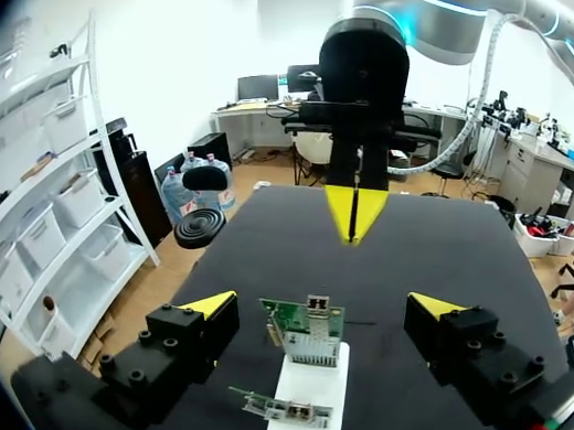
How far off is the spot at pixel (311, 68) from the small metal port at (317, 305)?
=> About 277.2 centimetres.
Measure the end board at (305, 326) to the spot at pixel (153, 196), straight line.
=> About 184.2 centimetres.
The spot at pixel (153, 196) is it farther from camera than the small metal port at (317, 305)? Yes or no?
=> Yes.
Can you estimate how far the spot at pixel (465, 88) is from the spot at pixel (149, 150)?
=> About 348.2 centimetres.
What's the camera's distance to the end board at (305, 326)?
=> About 17.7 centimetres.
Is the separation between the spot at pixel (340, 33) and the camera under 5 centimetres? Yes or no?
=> No.
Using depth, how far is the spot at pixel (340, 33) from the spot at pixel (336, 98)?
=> About 6.4 centimetres.
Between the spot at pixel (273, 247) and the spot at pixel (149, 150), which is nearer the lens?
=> The spot at pixel (273, 247).
